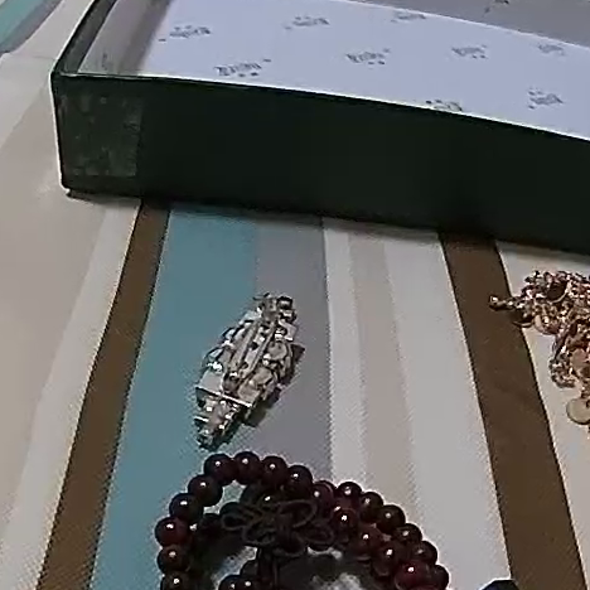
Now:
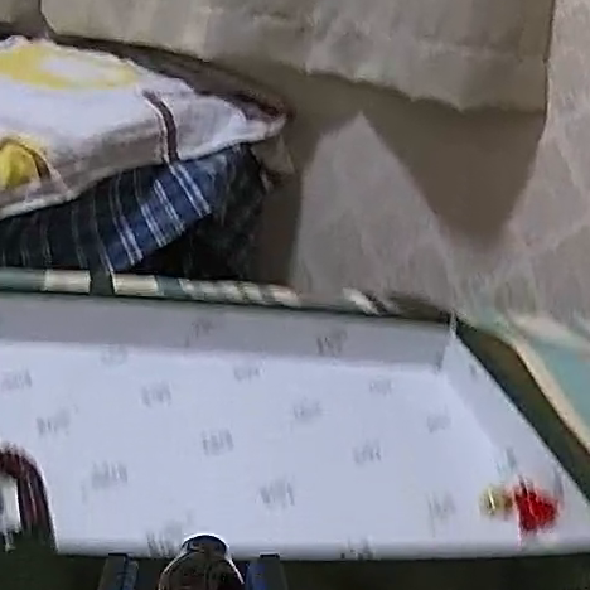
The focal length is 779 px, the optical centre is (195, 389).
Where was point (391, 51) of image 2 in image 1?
out of view
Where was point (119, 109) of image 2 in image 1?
out of view
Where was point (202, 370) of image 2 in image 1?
[506, 38]
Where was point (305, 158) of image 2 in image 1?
out of view
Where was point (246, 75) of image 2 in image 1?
out of view
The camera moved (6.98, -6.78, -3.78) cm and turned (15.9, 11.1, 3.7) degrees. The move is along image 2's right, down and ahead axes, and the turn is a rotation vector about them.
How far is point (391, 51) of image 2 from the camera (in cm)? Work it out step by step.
In image 1: out of view, so can't triangulate
Depth ≈ 90.7 cm
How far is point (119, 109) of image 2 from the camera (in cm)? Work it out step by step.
In image 1: out of view, so can't triangulate
Depth ≈ 93.2 cm
